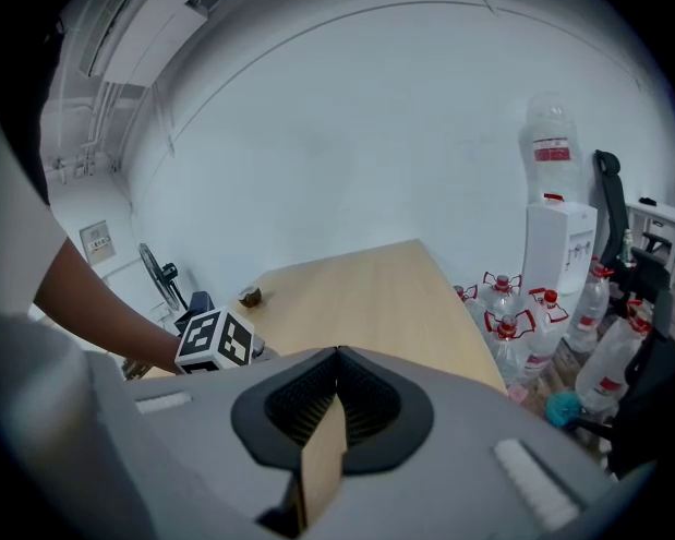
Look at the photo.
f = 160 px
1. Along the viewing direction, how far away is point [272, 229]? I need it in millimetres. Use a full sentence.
The camera is separated from point [272, 229] by 990 millimetres.
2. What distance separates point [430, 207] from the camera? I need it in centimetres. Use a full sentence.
From the lens, point [430, 207] is about 72.5 centimetres away.
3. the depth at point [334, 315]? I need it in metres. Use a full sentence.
Measured from the camera, point [334, 315] is 0.447 metres away.
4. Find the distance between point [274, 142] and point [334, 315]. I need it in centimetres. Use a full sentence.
The distance separating point [274, 142] and point [334, 315] is roughly 96.5 centimetres.
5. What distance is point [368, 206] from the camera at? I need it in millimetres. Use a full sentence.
Relative to the camera, point [368, 206] sits at a depth of 801 millimetres.
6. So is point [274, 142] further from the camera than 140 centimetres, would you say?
No.
